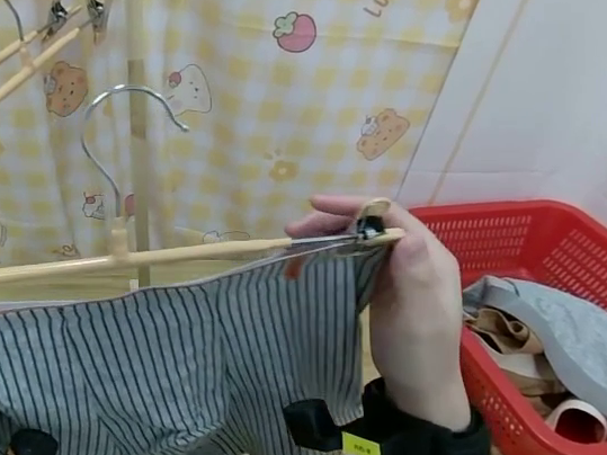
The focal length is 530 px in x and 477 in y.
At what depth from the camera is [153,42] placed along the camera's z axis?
1.709 feet

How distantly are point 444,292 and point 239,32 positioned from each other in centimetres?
34.9

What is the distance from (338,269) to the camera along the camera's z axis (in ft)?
1.076

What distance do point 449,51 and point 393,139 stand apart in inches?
4.65

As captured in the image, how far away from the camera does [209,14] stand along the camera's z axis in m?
0.518

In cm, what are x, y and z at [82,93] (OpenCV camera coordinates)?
(-24.1, -16.8, 54.7)

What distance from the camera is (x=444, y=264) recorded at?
1.014 ft

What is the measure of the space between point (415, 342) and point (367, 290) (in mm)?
62

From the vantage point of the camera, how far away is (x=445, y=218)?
75.8cm

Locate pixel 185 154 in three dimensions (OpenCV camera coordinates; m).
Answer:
(-0.140, -0.098, 0.626)

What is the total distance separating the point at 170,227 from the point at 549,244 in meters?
0.477

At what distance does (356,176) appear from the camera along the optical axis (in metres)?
0.690

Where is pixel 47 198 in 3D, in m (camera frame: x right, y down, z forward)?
(-0.306, -0.040, 0.590)

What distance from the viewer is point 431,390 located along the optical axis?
30.9 centimetres

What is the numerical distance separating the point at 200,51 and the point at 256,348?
0.373 metres

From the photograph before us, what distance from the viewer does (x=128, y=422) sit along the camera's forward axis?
314 millimetres

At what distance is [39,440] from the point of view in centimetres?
27.5
